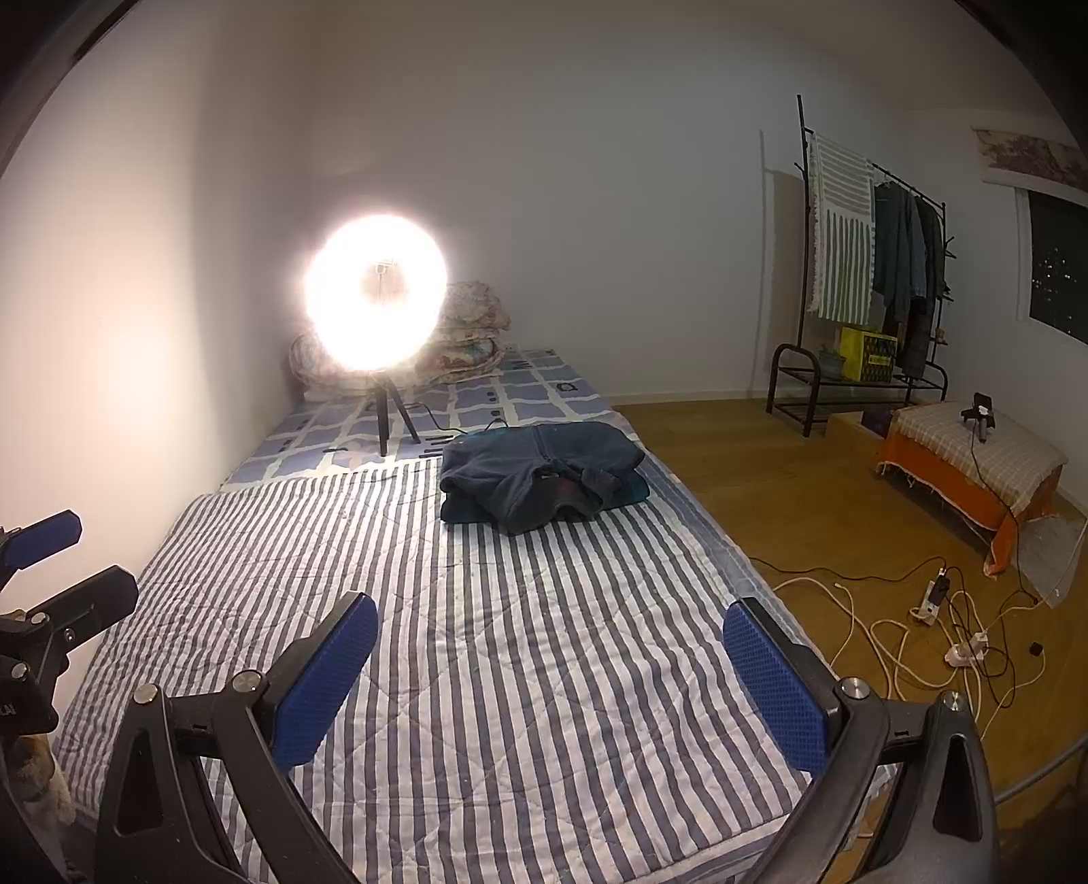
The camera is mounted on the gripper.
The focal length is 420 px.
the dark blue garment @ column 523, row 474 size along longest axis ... 32 cm.
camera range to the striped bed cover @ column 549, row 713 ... 36 cm.
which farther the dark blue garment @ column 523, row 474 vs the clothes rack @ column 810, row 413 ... The clothes rack.
